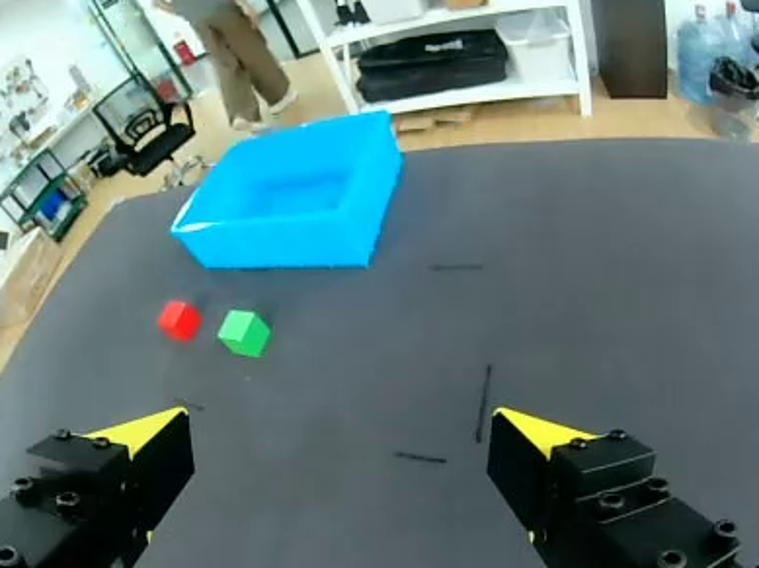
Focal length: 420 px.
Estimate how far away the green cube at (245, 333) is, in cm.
38.6
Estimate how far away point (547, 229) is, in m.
0.334
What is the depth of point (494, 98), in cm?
164.5
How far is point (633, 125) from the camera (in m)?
1.374
